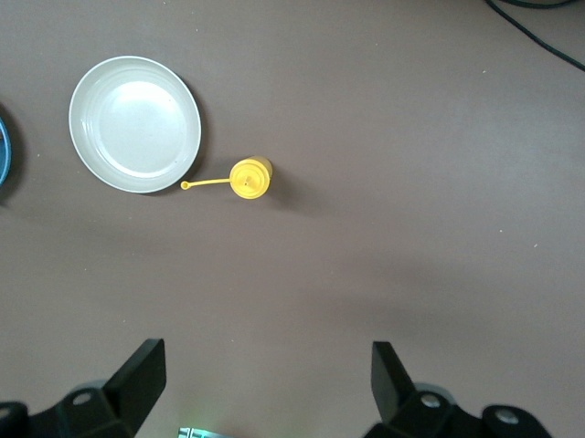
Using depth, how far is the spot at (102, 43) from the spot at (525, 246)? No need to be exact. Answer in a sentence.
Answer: A straight line from the spot at (102, 43) to the spot at (525, 246) would be 74 centimeters long.
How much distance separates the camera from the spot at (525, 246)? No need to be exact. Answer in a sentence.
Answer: From where the picture was taken, the spot at (525, 246) is about 58 centimeters away.
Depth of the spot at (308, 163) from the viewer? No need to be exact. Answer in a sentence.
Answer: In this image, the depth of the spot at (308, 163) is roughly 55 centimeters.
